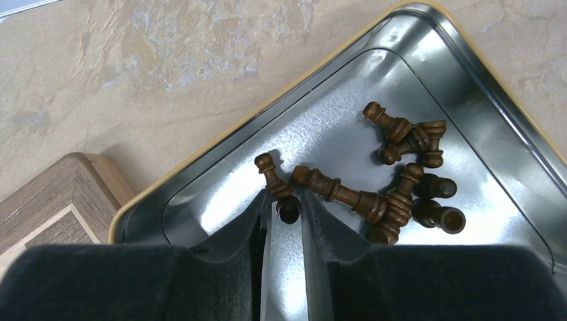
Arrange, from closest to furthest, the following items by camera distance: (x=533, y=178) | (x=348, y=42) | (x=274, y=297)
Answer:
(x=348, y=42)
(x=533, y=178)
(x=274, y=297)

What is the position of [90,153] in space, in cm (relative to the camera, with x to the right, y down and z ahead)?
(-11.4, -0.7, 16.6)

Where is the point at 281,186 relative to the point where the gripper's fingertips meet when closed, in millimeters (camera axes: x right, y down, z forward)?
(-3, -3, 12)

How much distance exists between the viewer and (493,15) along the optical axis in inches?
7.23

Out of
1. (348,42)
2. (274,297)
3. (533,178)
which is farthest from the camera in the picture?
(274,297)

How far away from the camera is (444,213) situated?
0.14 m

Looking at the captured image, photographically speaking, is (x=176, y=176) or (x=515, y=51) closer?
(x=176, y=176)

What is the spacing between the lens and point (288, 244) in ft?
0.58

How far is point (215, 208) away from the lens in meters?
0.18

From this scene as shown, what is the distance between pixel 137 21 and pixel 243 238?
171 millimetres

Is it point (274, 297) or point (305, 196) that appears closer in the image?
point (305, 196)

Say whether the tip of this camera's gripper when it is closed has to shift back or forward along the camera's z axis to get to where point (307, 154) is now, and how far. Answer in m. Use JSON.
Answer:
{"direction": "forward", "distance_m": 0.028}

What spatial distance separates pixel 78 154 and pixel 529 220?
0.26 meters

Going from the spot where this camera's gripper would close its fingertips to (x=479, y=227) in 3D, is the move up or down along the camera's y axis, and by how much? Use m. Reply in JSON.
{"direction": "down", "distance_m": 0.022}

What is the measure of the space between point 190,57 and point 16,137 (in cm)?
12.0

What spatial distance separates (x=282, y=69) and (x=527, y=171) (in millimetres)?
145

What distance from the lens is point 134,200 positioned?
4.82 inches

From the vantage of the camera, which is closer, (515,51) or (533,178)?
(533,178)

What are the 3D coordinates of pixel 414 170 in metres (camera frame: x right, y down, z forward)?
(0.071, 0.003, 0.164)

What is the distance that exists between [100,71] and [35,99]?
0.04 metres

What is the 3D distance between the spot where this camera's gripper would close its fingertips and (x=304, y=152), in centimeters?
3.7

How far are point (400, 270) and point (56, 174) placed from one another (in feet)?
0.60

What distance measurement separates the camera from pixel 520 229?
0.17 m

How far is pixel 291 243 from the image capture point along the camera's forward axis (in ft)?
0.58

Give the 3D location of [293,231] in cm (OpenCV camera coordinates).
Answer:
(0.3, 4.0, 17.6)

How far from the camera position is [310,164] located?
177 millimetres

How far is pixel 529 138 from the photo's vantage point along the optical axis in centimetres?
13.0
